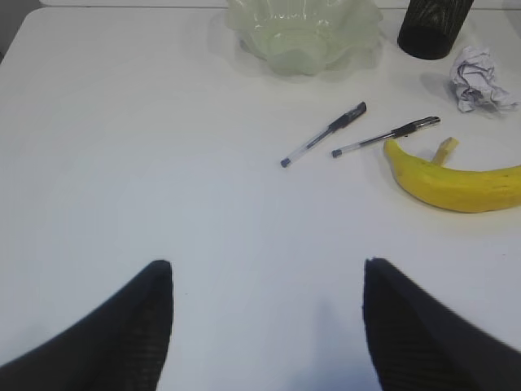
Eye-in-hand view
From the fingertips, the distance to the long ripe yellow banana comes to 13.8 in.
